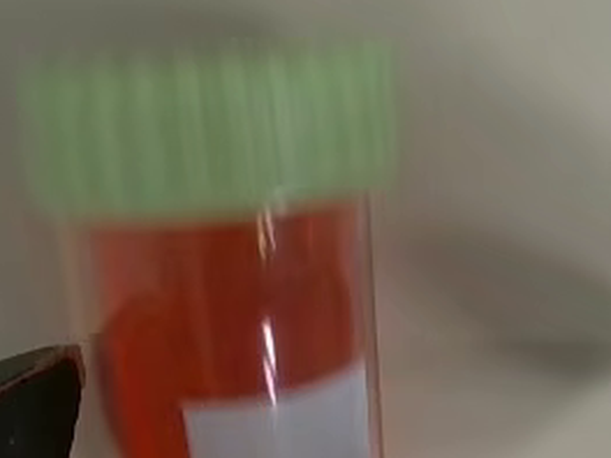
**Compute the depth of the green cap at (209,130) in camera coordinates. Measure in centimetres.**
8.0 cm

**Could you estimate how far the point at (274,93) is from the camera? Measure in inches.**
3.2 in

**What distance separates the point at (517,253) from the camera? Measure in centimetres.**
11.7 cm

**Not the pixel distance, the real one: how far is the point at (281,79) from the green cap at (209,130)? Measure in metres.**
0.008 m

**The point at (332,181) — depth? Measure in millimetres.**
87 mm

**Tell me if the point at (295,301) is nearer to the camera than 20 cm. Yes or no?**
yes

